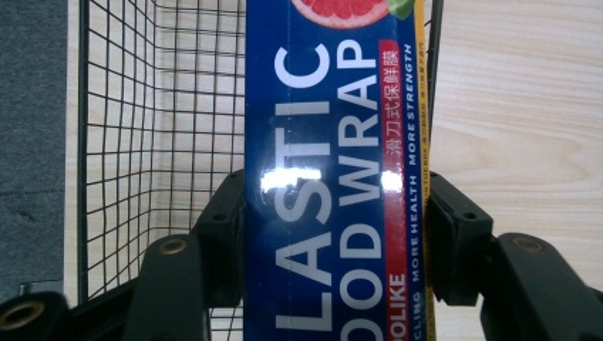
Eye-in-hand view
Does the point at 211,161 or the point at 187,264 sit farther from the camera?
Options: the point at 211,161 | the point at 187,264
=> the point at 211,161
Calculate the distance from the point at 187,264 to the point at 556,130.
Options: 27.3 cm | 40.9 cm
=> 27.3 cm
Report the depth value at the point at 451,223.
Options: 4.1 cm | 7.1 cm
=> 7.1 cm
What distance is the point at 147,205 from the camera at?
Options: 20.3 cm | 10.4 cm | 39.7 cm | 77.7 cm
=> 20.3 cm
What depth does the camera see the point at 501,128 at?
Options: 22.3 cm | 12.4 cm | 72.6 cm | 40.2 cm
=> 22.3 cm
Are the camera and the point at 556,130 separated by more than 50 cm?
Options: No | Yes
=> No
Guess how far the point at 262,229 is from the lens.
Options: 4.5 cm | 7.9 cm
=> 7.9 cm
